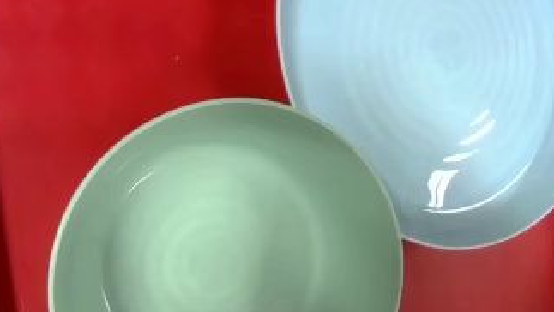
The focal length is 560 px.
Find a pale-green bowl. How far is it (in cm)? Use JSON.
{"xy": [227, 273], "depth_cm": 22.6}
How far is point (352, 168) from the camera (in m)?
0.204
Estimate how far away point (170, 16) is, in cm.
20.7
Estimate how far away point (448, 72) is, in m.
0.263
